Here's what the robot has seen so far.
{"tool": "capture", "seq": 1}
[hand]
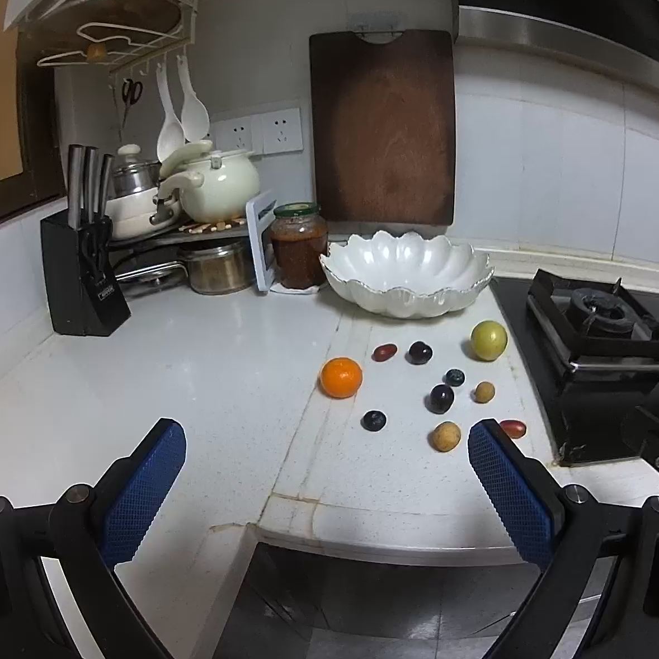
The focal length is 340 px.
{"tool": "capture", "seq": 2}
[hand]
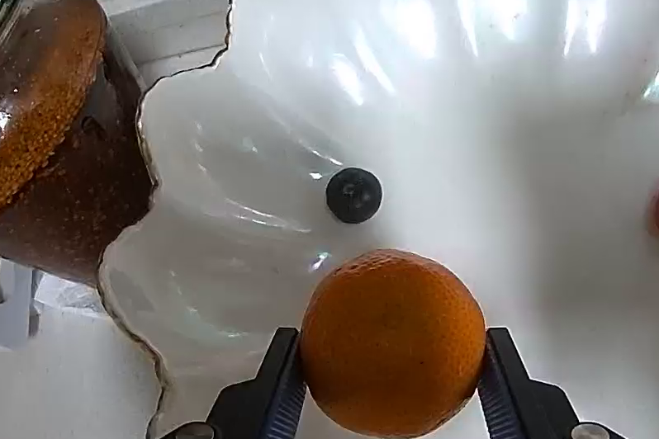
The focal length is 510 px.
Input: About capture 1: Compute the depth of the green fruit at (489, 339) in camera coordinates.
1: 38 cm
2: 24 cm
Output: 1: 38 cm
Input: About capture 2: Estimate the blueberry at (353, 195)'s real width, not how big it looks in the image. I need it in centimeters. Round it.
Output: 2 cm
